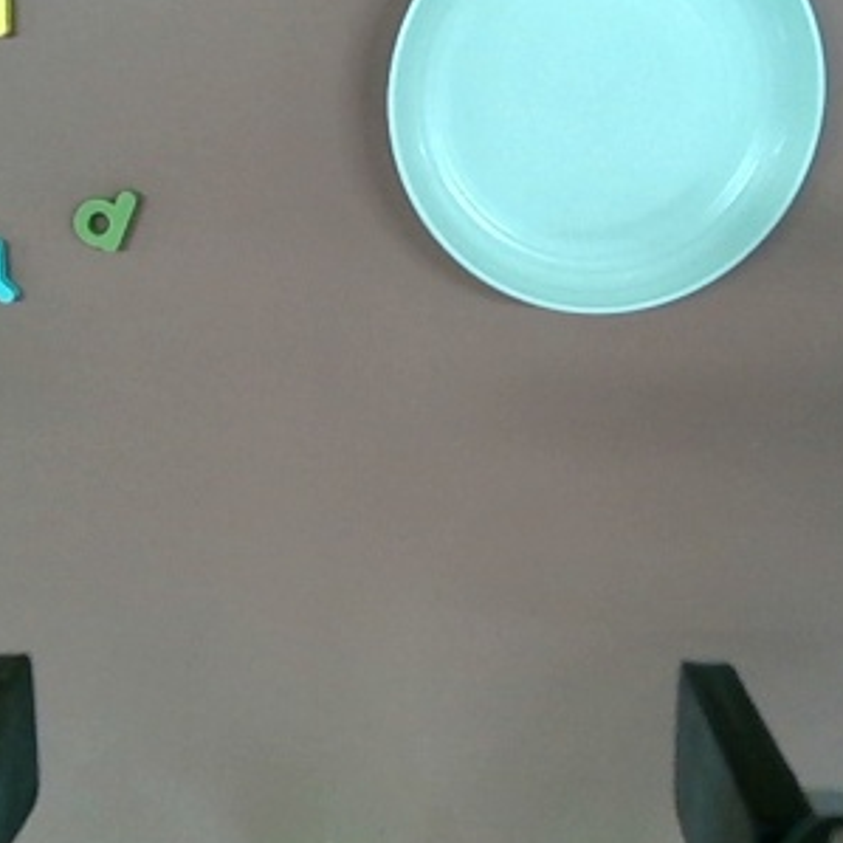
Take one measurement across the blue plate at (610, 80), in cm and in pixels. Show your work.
True size ≈ 19.7 cm
Edge pixels: (390, 93), (824, 93)
Size in the image = 824 - 390 = 434 px
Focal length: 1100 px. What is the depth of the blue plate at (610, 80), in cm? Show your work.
Depth = focal length × true size / size in the image = 1100 × 19.7 / 434 = 49.9 cm
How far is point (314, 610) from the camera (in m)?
0.603
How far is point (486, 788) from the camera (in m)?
0.641
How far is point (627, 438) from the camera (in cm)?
57.3
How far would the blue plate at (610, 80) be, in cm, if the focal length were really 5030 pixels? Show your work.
Depth = focal length × true size / size in the image = 5030 × 19.7 / 434 = 228.3 cm
